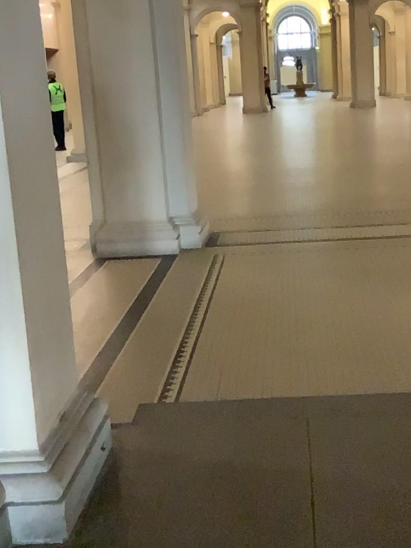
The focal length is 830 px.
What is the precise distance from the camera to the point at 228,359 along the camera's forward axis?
14.6 ft

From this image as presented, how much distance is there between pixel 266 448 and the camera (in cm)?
339

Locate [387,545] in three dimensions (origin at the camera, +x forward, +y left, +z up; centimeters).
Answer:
(264, -58, -86)

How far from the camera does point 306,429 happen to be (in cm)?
353

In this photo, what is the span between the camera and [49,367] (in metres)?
3.04

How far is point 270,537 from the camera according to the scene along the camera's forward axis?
2.75 metres

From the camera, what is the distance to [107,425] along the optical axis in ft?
12.0

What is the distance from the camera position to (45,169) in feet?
9.78

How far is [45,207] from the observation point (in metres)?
3.00

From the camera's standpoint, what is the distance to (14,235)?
279 centimetres
